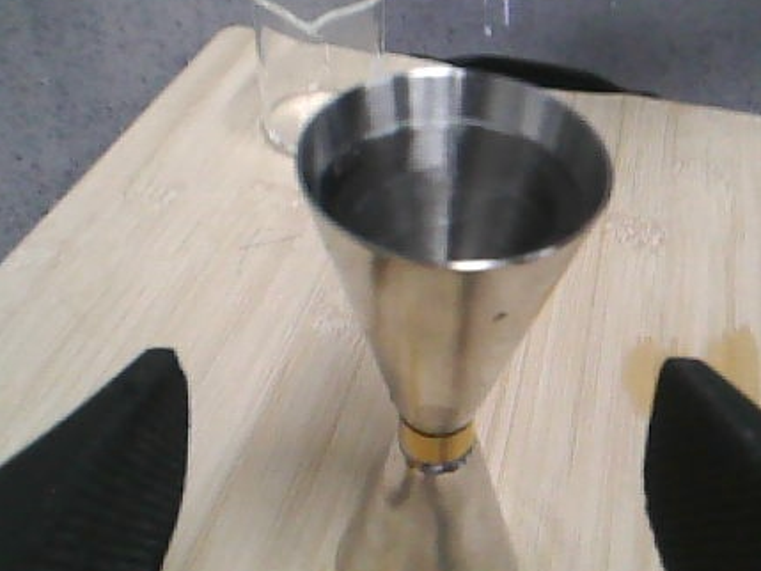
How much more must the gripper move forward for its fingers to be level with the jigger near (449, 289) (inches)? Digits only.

0.3

